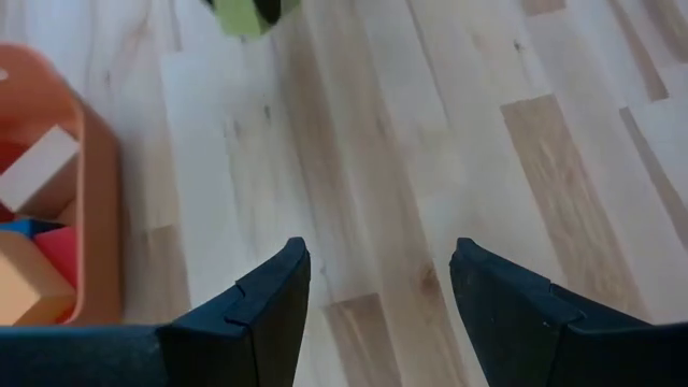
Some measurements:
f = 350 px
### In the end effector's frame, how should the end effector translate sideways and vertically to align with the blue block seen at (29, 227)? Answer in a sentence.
The alignment correction needed for the blue block seen at (29, 227) in the gripper's own frame is 22.0 cm to the left and 4.1 cm down.

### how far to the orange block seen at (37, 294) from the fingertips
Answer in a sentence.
The gap from the gripper tips to the orange block seen at (37, 294) is around 20.7 cm.

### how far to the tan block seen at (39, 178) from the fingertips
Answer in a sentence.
The gap from the gripper tips to the tan block seen at (39, 178) is around 25.5 cm.

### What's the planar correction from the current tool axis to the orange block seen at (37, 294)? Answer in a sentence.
The sideways and vertical offset from the gripper's axis to the orange block seen at (37, 294) is 18.6 cm to the left and 6.3 cm down.

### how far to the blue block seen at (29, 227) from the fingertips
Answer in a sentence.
The gap from the gripper tips to the blue block seen at (29, 227) is around 24.9 cm.

